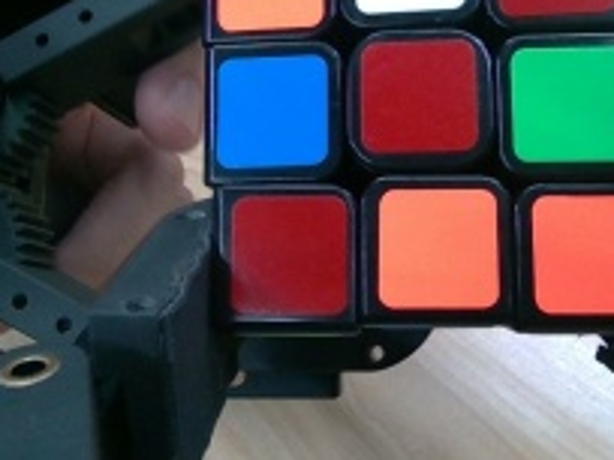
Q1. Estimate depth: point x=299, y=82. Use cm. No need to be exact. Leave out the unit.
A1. 8

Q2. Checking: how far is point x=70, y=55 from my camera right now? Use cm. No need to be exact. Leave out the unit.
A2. 14

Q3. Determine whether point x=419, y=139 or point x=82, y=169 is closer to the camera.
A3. point x=419, y=139

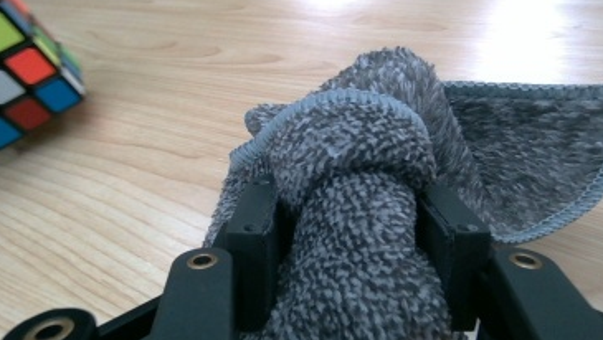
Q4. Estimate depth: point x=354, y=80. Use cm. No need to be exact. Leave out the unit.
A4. 9

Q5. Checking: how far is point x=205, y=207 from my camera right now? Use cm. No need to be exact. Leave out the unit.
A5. 17

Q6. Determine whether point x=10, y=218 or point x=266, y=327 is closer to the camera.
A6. point x=266, y=327

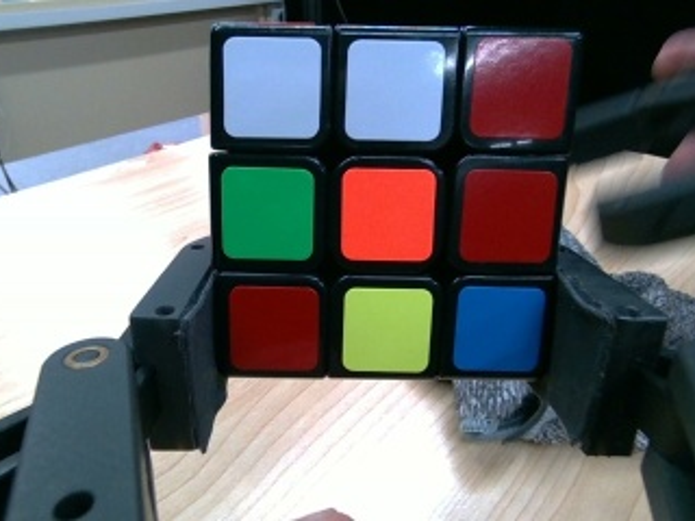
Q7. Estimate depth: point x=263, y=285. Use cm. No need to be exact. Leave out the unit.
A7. 8

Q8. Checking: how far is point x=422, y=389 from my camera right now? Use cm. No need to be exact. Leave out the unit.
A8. 22

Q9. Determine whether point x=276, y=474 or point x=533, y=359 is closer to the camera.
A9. point x=533, y=359

